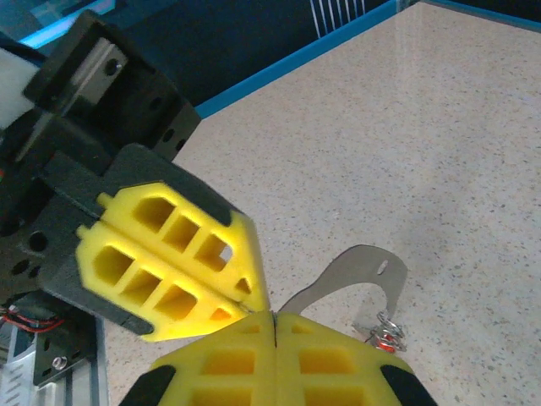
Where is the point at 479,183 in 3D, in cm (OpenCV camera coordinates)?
(22.1, -2.5, 34.9)

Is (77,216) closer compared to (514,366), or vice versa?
(77,216)

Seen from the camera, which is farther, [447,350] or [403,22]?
[403,22]

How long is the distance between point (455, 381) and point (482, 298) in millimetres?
75

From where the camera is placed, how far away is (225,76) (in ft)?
2.163

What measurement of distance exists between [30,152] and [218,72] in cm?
60.5

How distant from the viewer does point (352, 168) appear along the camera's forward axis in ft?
1.373

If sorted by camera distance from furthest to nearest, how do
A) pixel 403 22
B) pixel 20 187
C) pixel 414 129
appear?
pixel 403 22 → pixel 414 129 → pixel 20 187

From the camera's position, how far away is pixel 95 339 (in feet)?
1.222

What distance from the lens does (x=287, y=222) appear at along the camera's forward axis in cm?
39.7

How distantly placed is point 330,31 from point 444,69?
11.53 inches

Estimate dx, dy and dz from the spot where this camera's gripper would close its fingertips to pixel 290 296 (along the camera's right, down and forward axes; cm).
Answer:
(1.7, 5.7, 24.2)

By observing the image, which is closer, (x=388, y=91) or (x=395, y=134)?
(x=395, y=134)

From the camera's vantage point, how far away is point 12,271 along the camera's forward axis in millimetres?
110

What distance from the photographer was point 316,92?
550 mm

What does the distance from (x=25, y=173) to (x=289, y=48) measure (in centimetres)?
67.0

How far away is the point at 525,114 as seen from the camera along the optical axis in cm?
38.7

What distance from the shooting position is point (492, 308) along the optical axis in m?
0.272

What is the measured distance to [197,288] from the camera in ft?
0.347

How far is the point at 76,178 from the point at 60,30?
1.841 feet

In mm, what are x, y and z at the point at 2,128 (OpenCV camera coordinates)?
(-86, -25, 104)

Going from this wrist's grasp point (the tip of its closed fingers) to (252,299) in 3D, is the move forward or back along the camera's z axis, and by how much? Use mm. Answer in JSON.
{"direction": "forward", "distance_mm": 18}

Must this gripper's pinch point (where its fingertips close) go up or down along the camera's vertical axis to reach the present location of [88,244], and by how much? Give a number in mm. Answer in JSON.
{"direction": "up", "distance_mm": 23}

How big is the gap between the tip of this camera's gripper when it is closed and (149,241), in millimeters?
47

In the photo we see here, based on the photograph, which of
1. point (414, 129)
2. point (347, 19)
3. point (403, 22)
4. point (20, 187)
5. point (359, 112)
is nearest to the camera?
point (20, 187)

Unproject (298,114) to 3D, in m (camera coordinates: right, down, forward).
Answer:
(0.043, -0.146, 0.525)

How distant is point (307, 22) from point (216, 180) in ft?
1.319
